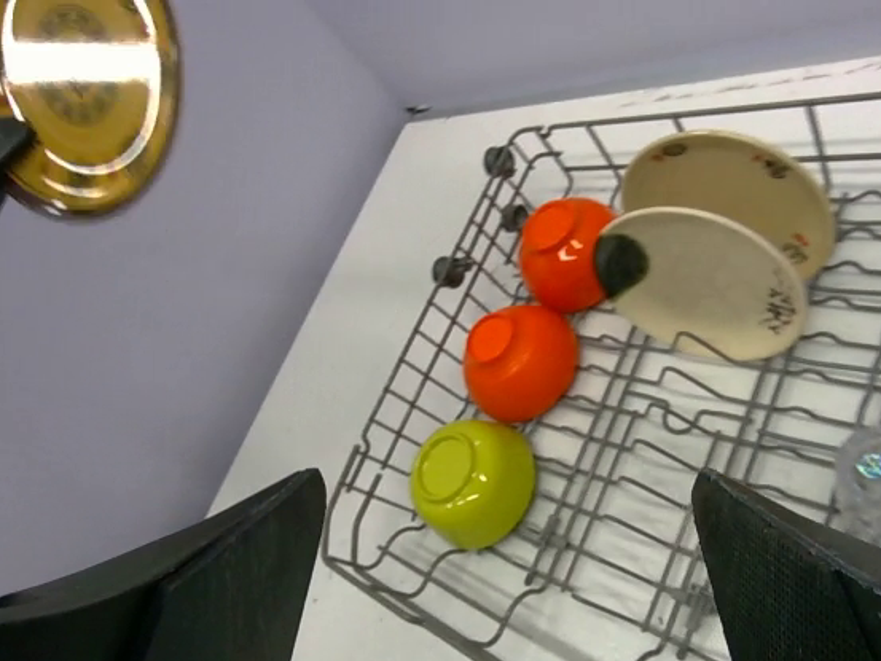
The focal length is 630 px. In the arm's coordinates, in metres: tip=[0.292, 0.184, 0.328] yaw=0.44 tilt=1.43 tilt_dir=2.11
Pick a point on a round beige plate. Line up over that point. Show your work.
Round beige plate: at (736, 176)
Where the gripper would land: (797, 636)
Error right in the image ≈ 0.040 m (measured in the arm's xy plane; from this camera angle, the point appears left of the landing spot)
Error up in the image ≈ 0.276 m
Image right, in the arm's axes = (cos(yaw), sin(yaw)) = (cos(0.44), sin(0.44)) = (0.905, 0.426)
Image up, in the arm's axes = (-sin(yaw), cos(yaw)) = (-0.426, 0.905)
Move = error right × image right + error up × image up = 0.040 × (0.905, 0.426) + 0.276 × (-0.426, 0.905) = (-0.081, 0.267) m
New position = tip + move = (0.292, 0.184) + (-0.081, 0.267) = (0.211, 0.451) m
Distance to move = √((-0.081)² + 0.267²) = 0.279 m
Lined up already (within 0.02 m)? 0.279 ≥ 0.02, so no
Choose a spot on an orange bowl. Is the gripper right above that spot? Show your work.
Orange bowl: at (520, 362)
Where the gripper would land: (797, 636)
Error right in the image ≈ -0.160 m
Error up in the image ≈ 0.220 m
Image right, in the arm's axes = (cos(yaw), sin(yaw)) = (cos(0.44), sin(0.44)) = (0.905, 0.426)
Image up, in the arm's axes = (-sin(yaw), cos(yaw)) = (-0.426, 0.905)
Move = error right × image right + error up × image up = -0.160 × (0.905, 0.426) + 0.220 × (-0.426, 0.905) = (-0.239, 0.131) m
New position = tip + move = (0.292, 0.184) + (-0.239, 0.131) = (0.053, 0.315) m
Distance to move = √((-0.239)² + 0.131²) = 0.273 m
Lined up (within 0.02 m)? 0.273 ≥ 0.02, so no
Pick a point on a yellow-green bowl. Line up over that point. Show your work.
Yellow-green bowl: at (473, 470)
Where the gripper would land: (797, 636)
Error right in the image ≈ -0.203 m
Error up in the image ≈ 0.133 m
Image right, in the arm's axes = (cos(yaw), sin(yaw)) = (cos(0.44), sin(0.44)) = (0.905, 0.426)
Image up, in the arm's axes = (-sin(yaw), cos(yaw)) = (-0.426, 0.905)
Move = error right × image right + error up × image up = -0.203 × (0.905, 0.426) + 0.133 × (-0.426, 0.905) = (-0.240, 0.034) m
New position = tip + move = (0.292, 0.184) + (-0.240, 0.034) = (0.052, 0.218) m
Distance to move = √((-0.240)² + 0.034²) = 0.242 m
Lined up already (within 0.02 m)? 0.242 ≥ 0.02, so no
